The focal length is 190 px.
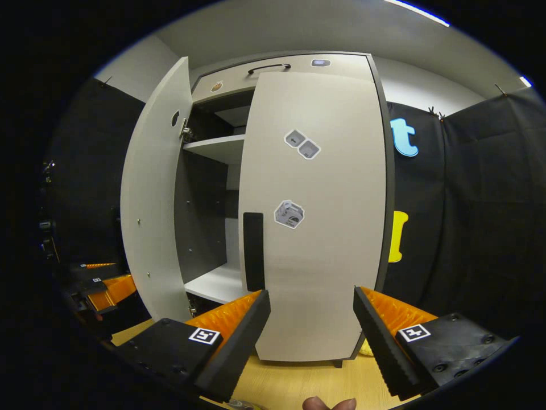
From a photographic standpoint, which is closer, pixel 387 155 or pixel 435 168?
pixel 387 155

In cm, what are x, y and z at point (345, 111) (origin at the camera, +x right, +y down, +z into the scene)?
(11.9, -19.1, 26.6)

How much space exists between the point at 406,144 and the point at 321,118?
2.945ft

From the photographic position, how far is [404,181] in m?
0.810

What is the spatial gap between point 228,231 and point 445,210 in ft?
3.856

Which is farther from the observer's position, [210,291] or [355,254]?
[210,291]

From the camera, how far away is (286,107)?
273 millimetres

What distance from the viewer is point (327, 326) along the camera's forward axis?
0.269 meters

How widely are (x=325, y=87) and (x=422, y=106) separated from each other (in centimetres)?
129.1

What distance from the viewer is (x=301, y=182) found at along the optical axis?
0.878 feet

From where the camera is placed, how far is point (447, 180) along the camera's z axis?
699mm

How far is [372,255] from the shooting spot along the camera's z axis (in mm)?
260

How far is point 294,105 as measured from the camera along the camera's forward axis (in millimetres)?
273

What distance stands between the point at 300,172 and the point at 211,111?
46.5cm

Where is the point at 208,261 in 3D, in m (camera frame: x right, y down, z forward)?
(-0.234, 0.219, 0.587)

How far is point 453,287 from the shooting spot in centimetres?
51.6

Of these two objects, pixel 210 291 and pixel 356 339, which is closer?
pixel 356 339

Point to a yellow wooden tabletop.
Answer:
(294, 378)
